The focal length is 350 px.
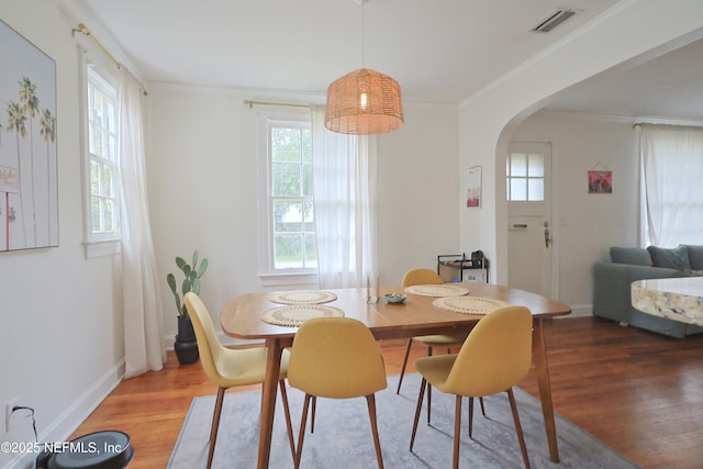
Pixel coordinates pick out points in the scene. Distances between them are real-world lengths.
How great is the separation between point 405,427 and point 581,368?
5.90ft

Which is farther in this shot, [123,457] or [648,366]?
[648,366]

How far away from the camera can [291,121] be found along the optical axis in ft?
12.2

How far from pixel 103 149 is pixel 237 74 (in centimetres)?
131

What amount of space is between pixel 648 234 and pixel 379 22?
182 inches

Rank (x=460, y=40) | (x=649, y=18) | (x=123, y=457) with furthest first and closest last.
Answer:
(x=460, y=40)
(x=649, y=18)
(x=123, y=457)

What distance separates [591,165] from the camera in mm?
4527

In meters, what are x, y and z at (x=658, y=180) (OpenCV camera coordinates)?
(4.10, -0.72, 4.65)

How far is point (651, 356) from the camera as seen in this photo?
3.19 m

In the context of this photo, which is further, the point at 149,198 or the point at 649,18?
the point at 149,198

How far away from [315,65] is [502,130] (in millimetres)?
1862

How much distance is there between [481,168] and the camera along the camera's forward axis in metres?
3.71

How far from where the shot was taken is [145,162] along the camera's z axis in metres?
3.21

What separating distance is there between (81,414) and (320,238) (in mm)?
2273

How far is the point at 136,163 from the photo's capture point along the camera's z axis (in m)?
2.91

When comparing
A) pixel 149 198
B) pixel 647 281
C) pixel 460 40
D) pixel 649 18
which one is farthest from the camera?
pixel 149 198

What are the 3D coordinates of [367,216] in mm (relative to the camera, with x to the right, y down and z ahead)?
(171, -188, 3738)

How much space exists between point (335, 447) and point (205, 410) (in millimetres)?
965

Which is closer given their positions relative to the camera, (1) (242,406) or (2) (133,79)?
(1) (242,406)

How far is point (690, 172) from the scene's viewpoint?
4.70 metres

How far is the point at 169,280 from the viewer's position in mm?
3127

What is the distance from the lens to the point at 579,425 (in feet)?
6.86

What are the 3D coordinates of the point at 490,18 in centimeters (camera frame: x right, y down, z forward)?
(94, -147, 237)
